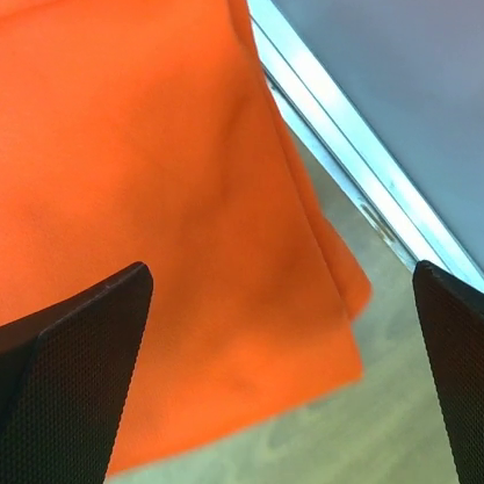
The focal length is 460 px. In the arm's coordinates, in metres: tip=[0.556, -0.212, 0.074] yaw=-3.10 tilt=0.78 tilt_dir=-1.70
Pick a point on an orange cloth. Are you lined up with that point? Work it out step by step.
Orange cloth: pixel (64, 201)
Where the gripper would land, going straight down: (266, 248)
Gap right in the picture: about -0.077 m
Gap up in the picture: about 0.022 m
Picture right, in the arm's axes = (cos(yaw), sin(yaw)) = (cos(-3.10), sin(-3.10)) = (-0.999, -0.042)
Picture up, in the arm's axes = (-sin(yaw), cos(yaw)) = (0.042, -0.999)
Move = gap right * picture right + gap up * picture up = -0.077 * (-0.999, -0.042) + 0.022 * (0.042, -0.999) = (0.078, -0.019) m
Goal = tip + move = (0.556, -0.212) + (0.078, -0.019) = (0.634, -0.231) m
Length of the move = sqrt(0.078^2 + (-0.019)^2) = 0.080 m
Lined up (within 0.02 m)? 0.080 >= 0.02, so no
